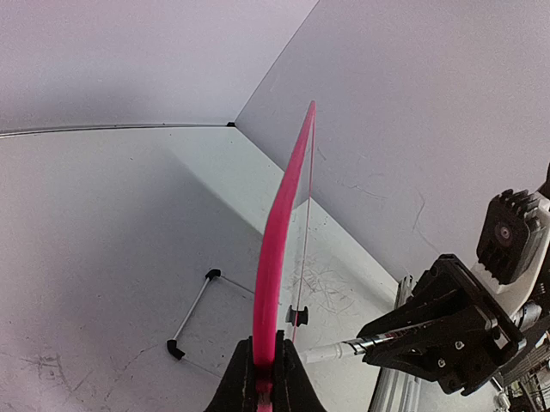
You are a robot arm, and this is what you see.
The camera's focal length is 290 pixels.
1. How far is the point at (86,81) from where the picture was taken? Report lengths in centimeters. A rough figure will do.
45 centimeters
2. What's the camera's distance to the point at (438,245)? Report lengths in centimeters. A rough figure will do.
73 centimeters
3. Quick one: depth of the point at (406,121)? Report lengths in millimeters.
717 millimeters
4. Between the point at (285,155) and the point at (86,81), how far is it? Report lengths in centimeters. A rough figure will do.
62 centimeters
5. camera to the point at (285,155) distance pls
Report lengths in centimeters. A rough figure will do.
91 centimeters
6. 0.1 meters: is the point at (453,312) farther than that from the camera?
Yes
